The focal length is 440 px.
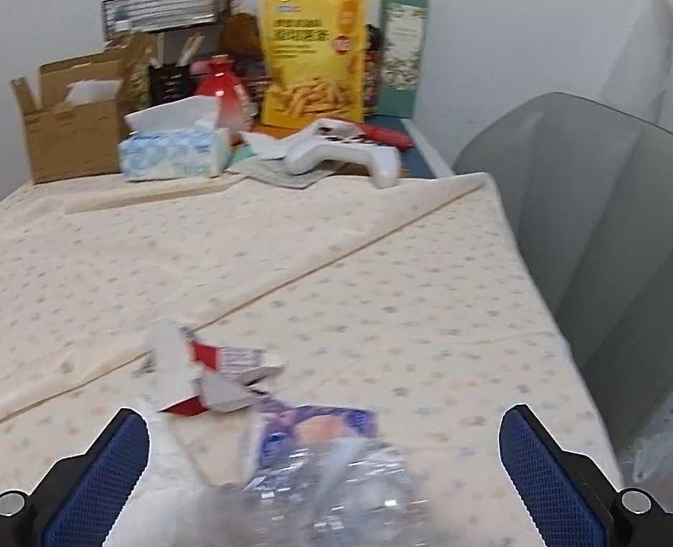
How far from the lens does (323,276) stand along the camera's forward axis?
393 millimetres

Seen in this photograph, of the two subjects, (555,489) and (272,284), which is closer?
(555,489)

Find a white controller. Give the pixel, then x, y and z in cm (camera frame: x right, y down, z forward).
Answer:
(343,154), at (1.0, -15.9, 57.7)

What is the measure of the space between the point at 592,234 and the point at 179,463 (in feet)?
2.01

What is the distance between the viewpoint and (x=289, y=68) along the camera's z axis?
0.74m

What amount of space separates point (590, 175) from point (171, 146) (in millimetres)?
600

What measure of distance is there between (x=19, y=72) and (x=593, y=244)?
4.432ft

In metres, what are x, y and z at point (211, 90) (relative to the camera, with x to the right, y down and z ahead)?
(-0.198, -0.296, 0.649)

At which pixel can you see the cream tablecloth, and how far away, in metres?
(48, 287), 0.350 metres

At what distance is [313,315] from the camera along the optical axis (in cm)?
34.6

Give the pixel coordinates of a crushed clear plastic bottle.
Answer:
(343, 497)

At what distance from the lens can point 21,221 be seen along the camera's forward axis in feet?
1.42

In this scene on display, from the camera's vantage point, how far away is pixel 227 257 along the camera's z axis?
40.2 centimetres

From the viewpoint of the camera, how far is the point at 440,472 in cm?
23.1

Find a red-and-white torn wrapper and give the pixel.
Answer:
(207, 374)

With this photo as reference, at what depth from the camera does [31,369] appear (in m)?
0.25

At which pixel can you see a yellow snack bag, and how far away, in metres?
(310, 50), 0.726 metres

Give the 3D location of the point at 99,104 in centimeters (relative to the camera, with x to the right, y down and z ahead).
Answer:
(-33.2, -24.2, 52.8)

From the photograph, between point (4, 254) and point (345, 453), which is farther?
point (4, 254)

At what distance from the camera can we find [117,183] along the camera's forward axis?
0.55 metres

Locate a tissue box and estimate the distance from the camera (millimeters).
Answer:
[170, 150], 531 millimeters

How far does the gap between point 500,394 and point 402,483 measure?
0.12 meters

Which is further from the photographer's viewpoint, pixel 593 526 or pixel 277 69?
pixel 277 69
